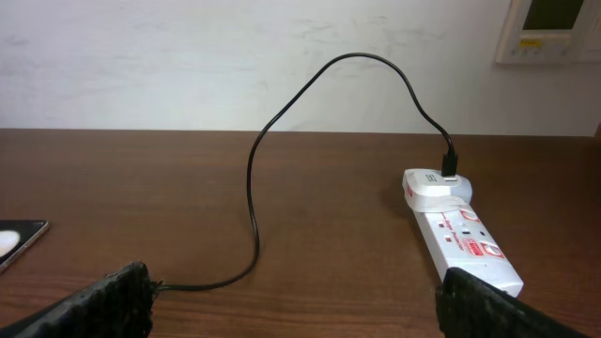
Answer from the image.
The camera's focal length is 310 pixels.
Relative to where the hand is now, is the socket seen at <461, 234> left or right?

Right, no doubt.

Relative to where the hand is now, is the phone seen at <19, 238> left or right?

Left, no doubt.

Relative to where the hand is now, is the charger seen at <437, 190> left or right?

Right, no doubt.

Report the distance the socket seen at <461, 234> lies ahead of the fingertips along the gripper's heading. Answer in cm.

Approximately 19.0 cm.

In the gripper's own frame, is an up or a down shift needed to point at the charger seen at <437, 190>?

It's down in the gripper's frame.

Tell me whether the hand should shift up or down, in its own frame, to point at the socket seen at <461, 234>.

Move the gripper down.

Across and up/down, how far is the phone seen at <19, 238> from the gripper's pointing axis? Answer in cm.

Move 31.8 cm to the left and 14.5 cm down.

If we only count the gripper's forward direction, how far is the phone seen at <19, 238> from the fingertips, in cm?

20.5 cm.

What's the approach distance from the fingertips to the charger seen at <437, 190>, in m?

Close to 0.228 m.

